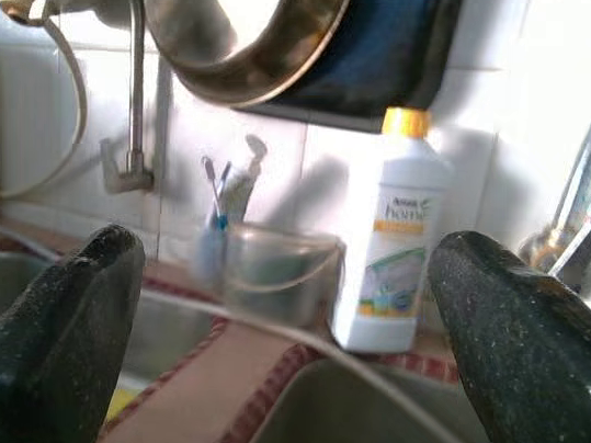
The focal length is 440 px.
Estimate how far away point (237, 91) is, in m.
0.479
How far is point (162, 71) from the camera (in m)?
0.568
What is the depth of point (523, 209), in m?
0.432
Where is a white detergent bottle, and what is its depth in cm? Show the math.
Position in the image: (377, 307)
Endpoints: (367, 351), (423, 111)
Size in pixels = √((423 − 367)² + (351 − 111)²) = 246 px
True size ≈ 22.9 cm
Distance from the camera = focal length × true size ÷ size in pixels = 440 × 22.9 ÷ 246 = 41.0 cm
